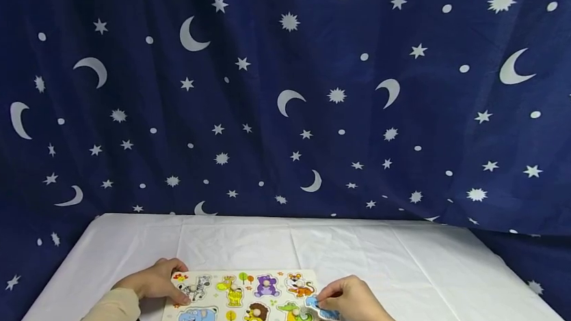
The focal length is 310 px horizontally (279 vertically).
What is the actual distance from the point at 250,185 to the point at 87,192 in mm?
375

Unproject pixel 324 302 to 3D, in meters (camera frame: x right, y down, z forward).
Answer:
(0.067, 0.275, 0.551)

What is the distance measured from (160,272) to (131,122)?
1.151 ft

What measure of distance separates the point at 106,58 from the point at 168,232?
44.4 centimetres

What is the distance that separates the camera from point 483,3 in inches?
21.51

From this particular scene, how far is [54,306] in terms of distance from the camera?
0.52 m

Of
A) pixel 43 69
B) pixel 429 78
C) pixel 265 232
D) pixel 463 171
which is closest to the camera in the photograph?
pixel 43 69

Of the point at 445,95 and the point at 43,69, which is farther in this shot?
the point at 445,95

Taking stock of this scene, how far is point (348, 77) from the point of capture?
60.8cm

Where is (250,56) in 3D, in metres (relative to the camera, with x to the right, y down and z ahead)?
(-0.066, -0.215, 0.585)

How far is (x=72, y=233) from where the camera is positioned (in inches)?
25.87

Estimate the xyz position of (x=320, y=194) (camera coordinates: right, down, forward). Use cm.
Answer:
(9.0, 9.8, 81.9)

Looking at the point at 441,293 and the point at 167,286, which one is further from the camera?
the point at 441,293

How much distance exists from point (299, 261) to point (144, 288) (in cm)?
33.5

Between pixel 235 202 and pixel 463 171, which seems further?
pixel 235 202

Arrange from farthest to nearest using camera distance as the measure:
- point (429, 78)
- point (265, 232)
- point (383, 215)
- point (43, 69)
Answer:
point (383, 215) > point (265, 232) > point (429, 78) > point (43, 69)

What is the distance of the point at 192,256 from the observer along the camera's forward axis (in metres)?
0.68

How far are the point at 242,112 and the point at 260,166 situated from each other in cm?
15.8

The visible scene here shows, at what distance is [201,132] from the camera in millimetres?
694

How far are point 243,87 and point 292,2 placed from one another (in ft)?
0.62

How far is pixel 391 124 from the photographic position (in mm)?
695

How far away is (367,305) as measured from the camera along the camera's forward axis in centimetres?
48.4

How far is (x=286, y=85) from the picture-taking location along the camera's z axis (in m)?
0.63
